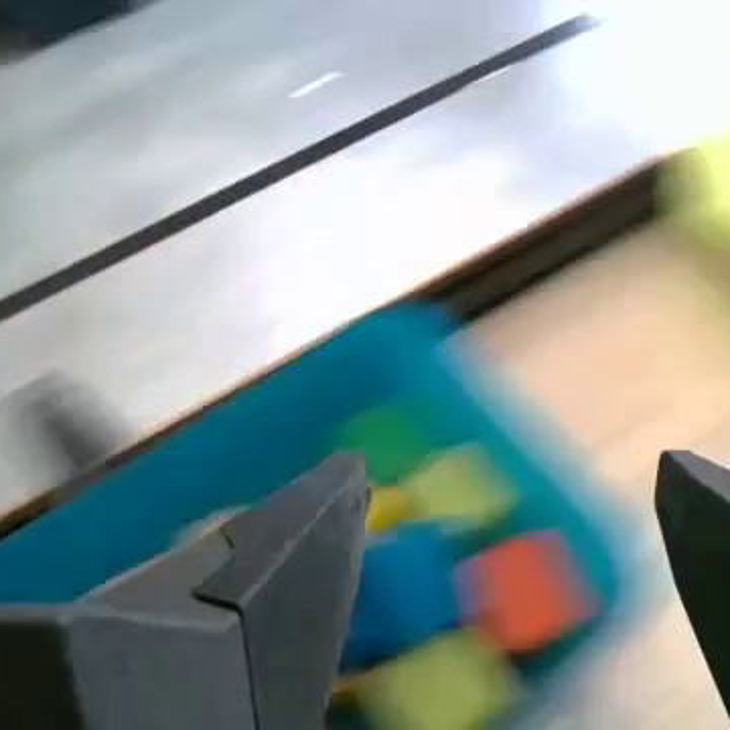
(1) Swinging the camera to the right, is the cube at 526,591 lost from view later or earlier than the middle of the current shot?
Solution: Later
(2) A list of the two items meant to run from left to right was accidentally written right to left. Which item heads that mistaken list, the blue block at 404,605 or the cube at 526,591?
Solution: The cube
